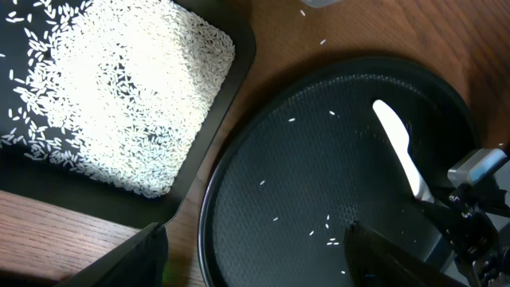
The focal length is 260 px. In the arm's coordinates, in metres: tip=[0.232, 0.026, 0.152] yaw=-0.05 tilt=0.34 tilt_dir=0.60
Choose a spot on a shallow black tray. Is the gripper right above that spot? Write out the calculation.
Shallow black tray: pixel (43, 182)
Spot straight below the gripper: (211, 140)
Error right in the image ≈ -0.133 m
Error up in the image ≈ -0.025 m
Image right, in the arm's axes = (cos(yaw), sin(yaw)) = (cos(-0.05), sin(-0.05)) = (0.999, -0.050)
Image up, in the arm's axes = (-sin(yaw), cos(yaw)) = (0.050, 0.999)
Move = error right × image right + error up × image up = -0.133 × (0.999, -0.050) + (-0.025) × (0.050, 0.999) = (-0.134, -0.018) m
Goal = tip + move = (0.232, 0.026) + (-0.134, -0.018) = (0.098, 0.008) m
Distance to move = √((-0.134)² + (-0.018)²) = 0.135 m
Lined up (within 0.02 m)? 0.135 ≥ 0.02, so no
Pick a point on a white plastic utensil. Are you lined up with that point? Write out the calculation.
White plastic utensil: pixel (394, 127)
Spot straight below the gripper: (211, 140)
Error right in the image ≈ 0.205 m
Error up in the image ≈ 0.003 m
Image right, in the arm's axes = (cos(yaw), sin(yaw)) = (cos(-0.05), sin(-0.05)) = (0.999, -0.050)
Image up, in the arm's axes = (-sin(yaw), cos(yaw)) = (0.050, 0.999)
Move = error right × image right + error up × image up = 0.205 × (0.999, -0.050) + 0.003 × (0.050, 0.999) = (0.205, -0.007) m
Goal = tip + move = (0.232, 0.026) + (0.205, -0.007) = (0.437, 0.019) m
Distance to move = √(0.205² + (-0.007)²) = 0.205 m
Lined up (within 0.02 m)? 0.205 ≥ 0.02, so no
